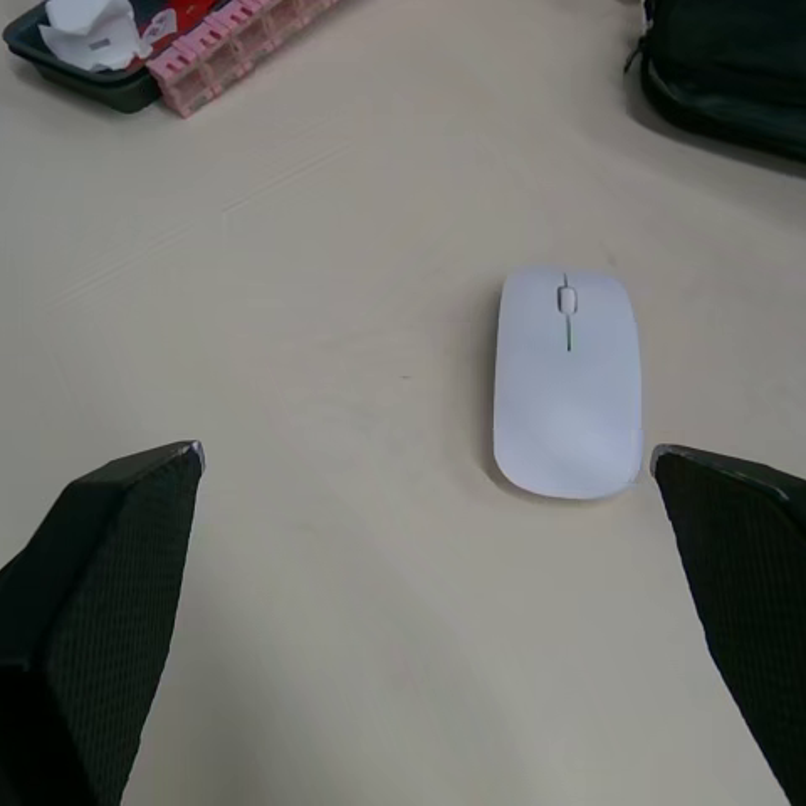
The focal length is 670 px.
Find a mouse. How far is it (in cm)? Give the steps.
Pixel: (568, 385)
Opposite edges: (494, 383), (640, 383)
Span in pixels = 640 - 494 = 146 px
True span ~ 5.6 cm
Depth = focal length * true span / span in pixels = 670 * 5.6 / 146 = 25.7 cm
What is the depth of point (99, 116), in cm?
43.5
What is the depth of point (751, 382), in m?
0.268
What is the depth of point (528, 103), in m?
0.385
